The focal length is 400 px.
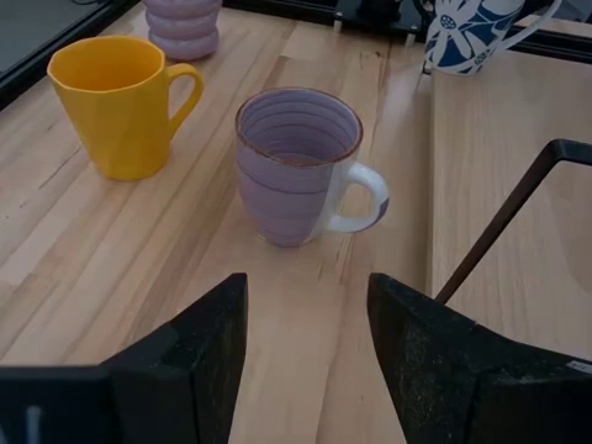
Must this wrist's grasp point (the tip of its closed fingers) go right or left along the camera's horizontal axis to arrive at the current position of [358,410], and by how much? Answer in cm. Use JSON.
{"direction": "right", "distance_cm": 3.4}

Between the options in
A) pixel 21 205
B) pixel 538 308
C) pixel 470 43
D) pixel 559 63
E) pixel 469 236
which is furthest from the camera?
pixel 559 63

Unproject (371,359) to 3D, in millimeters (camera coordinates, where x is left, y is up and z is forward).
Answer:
(-52, -94, 275)

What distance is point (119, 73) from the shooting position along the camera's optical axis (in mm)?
342

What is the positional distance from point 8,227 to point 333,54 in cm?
43.6

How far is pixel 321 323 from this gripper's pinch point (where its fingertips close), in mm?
187

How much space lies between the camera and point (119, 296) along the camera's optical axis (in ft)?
0.931

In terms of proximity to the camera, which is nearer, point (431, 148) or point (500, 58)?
point (431, 148)

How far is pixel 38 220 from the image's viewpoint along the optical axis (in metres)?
0.320

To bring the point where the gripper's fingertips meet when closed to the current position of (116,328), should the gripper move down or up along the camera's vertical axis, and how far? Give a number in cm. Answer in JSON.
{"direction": "down", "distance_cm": 5.3}

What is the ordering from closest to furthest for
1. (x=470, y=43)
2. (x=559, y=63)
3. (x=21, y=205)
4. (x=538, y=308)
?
(x=538, y=308)
(x=21, y=205)
(x=470, y=43)
(x=559, y=63)

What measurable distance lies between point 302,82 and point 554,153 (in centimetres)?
38.5

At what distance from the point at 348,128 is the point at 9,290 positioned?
27.0cm

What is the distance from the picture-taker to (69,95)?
0.284 metres

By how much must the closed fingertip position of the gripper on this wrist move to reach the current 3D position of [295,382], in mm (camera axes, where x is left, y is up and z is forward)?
(6, -85, 149)

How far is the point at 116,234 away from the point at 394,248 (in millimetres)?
230

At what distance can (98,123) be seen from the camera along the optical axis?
30.2 centimetres

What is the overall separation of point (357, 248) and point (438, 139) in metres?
0.134

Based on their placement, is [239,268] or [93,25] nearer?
[239,268]

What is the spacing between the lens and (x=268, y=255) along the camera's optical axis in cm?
32.1

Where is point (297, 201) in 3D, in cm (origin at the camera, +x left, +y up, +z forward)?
(-0.1, 1.4, 27.2)

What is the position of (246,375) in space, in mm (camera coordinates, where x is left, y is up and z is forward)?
(33, -100, 258)

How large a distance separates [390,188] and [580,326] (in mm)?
185

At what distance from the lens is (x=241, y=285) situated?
0.313 ft

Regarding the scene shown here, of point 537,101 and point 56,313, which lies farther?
point 537,101

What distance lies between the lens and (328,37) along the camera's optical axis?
0.578 metres

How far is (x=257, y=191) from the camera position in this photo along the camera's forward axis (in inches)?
10.89
